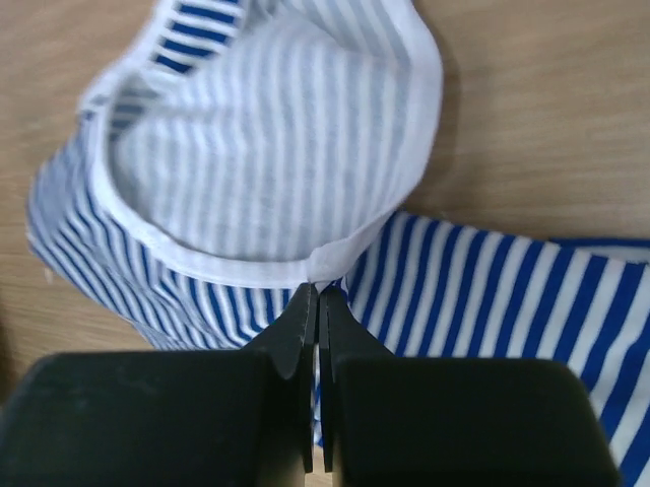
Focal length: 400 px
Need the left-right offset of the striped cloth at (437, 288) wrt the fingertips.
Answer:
4.8 centimeters to the right.
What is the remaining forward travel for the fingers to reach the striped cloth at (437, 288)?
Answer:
Roughly 0.7 centimeters.
